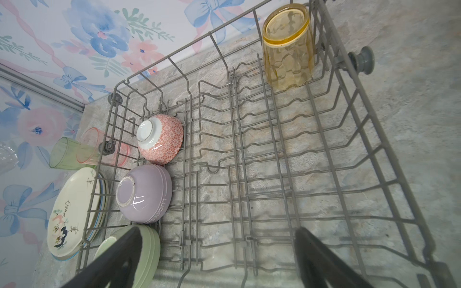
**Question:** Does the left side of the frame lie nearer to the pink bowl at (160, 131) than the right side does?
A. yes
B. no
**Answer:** A

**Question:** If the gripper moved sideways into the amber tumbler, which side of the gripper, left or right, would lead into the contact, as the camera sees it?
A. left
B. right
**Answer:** B

